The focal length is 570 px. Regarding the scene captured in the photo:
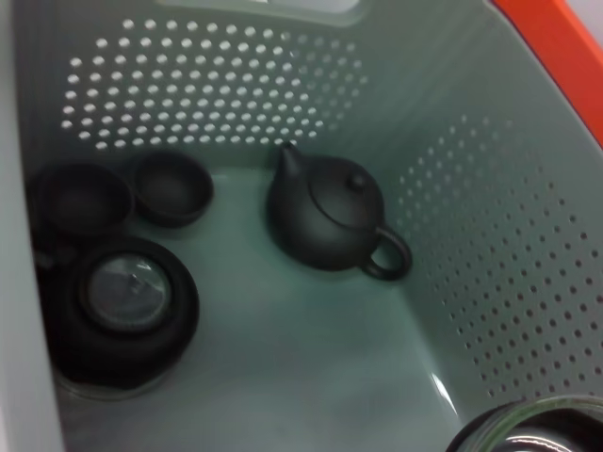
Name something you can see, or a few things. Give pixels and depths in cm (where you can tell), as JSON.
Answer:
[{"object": "black teapot", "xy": [330, 212], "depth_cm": 34.6}, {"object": "lidded glass pot", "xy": [127, 305]}, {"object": "bin", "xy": [236, 85], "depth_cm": 32.0}]

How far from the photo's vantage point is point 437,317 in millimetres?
373

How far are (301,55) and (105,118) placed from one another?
11.0 centimetres

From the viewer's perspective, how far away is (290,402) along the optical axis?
32.0 centimetres

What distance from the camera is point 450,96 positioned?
1.102 feet

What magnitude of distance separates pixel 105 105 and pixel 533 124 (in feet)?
0.73

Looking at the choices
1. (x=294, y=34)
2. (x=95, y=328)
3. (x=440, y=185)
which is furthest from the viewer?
(x=440, y=185)

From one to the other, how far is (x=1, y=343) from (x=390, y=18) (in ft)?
0.83

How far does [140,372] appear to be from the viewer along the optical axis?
0.883ft

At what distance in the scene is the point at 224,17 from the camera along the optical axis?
0.913 ft

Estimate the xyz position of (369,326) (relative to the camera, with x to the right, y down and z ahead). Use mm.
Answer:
(41, 64, 371)

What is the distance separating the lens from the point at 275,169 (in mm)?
401

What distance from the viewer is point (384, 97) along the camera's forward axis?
355 millimetres

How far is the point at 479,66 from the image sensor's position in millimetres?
318

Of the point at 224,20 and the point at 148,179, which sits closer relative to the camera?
the point at 224,20

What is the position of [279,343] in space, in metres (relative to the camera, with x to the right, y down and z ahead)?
(-0.017, 0.068, 0.337)

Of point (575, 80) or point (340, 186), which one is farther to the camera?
point (340, 186)

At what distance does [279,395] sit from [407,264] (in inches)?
4.86
